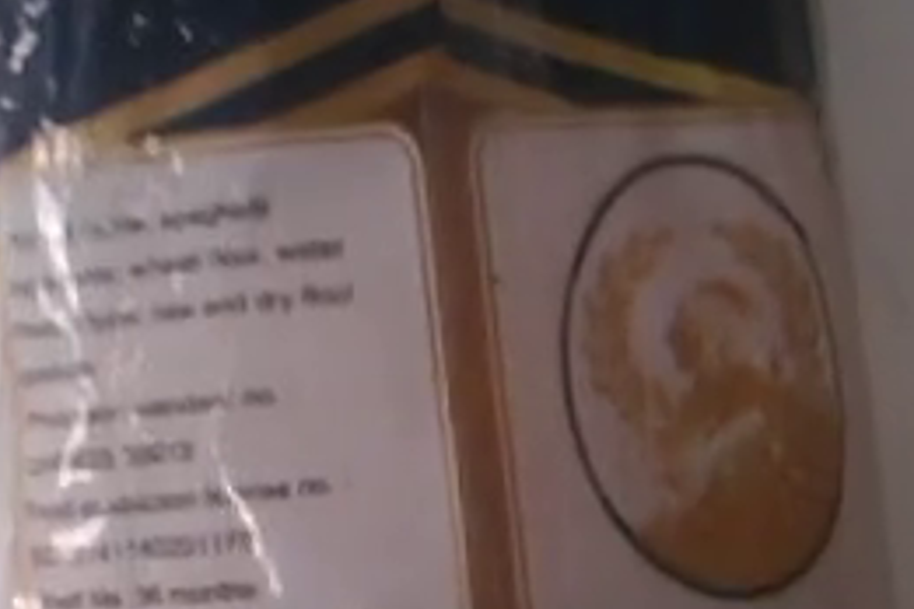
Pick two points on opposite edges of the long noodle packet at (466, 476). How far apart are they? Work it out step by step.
Physical span ≈ 8.6 cm
Opposite edges: (5, 527), (865, 433)
Span in pixels = √((865 − 5)² + (527 − 433)²) = 865 px
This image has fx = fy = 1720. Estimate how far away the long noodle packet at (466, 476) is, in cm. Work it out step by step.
Distance from the camera = focal length × physical span / span in pixels = 1720 × 8.6 / 865 = 17.1 cm
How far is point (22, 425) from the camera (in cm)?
17.1
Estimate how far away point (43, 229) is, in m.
0.169
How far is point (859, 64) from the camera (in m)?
0.203
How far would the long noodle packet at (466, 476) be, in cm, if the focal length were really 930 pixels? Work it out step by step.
Distance from the camera = focal length × physical span / span in pixels = 930 × 8.6 / 865 = 9.2 cm
